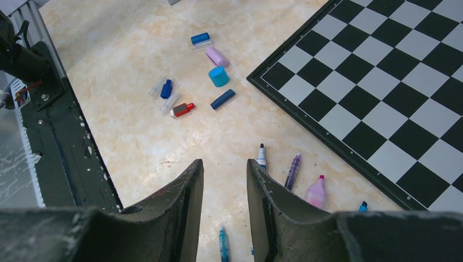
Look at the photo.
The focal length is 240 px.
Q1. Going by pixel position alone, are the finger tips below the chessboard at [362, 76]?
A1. yes

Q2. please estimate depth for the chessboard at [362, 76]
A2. 0.305 meters

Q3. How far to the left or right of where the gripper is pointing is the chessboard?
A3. 0.175 meters right

